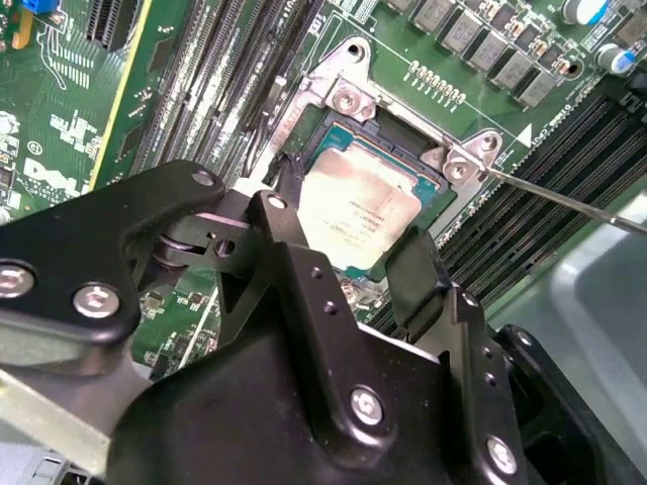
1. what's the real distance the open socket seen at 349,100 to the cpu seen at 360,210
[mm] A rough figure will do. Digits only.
40
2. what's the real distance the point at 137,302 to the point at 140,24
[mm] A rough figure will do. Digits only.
66
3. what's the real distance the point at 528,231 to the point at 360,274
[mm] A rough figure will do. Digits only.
69
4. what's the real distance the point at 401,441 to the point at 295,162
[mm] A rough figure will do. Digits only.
97
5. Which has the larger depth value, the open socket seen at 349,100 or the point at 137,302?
open socket seen at 349,100
